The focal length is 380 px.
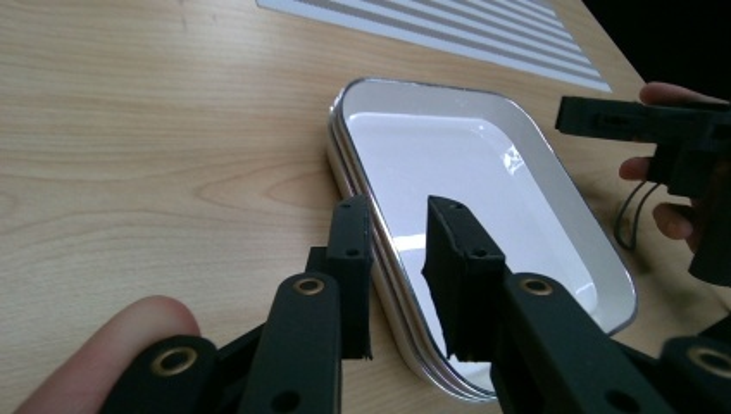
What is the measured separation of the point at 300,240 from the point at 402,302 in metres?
0.053

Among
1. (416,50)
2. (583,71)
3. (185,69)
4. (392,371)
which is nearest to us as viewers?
(392,371)

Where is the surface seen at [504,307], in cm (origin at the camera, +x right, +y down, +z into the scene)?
(2.6, 1.9, 6.9)

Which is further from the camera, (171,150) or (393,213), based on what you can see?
(393,213)

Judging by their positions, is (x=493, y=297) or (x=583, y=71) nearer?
(x=493, y=297)

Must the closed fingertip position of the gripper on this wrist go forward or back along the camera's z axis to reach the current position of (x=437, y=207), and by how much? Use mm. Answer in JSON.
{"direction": "back", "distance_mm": 22}

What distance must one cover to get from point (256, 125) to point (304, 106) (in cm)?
3.3

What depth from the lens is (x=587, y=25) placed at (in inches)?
22.70

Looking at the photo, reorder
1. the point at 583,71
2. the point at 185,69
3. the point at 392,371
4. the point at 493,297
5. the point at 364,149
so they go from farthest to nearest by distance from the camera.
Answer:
the point at 583,71 → the point at 364,149 → the point at 185,69 → the point at 392,371 → the point at 493,297

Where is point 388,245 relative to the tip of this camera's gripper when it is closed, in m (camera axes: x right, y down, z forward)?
(-0.001, 0.006, 0.022)

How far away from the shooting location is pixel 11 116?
0.129 metres

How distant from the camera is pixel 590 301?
0.223m

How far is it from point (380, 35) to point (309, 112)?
0.364 feet

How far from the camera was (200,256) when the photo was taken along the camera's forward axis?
0.450 ft

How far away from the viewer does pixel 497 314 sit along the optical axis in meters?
0.074

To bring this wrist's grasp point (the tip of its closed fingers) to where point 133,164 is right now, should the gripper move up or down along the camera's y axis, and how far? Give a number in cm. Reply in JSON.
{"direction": "up", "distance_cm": 2.4}

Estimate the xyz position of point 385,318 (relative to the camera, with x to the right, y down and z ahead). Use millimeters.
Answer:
(8, 48, 161)

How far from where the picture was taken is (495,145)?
258mm

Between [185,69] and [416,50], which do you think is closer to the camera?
[185,69]

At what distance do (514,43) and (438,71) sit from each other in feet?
0.525

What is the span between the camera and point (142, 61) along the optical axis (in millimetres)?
165

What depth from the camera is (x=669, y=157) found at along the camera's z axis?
0.763 ft

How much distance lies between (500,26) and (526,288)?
1.318 feet

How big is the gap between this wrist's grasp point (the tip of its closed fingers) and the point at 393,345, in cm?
6.7

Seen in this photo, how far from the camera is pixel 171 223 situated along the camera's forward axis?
138 millimetres

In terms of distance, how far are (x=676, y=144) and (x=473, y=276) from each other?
21.0 centimetres

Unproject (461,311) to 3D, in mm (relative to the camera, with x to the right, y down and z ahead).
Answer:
(19, 21, 76)
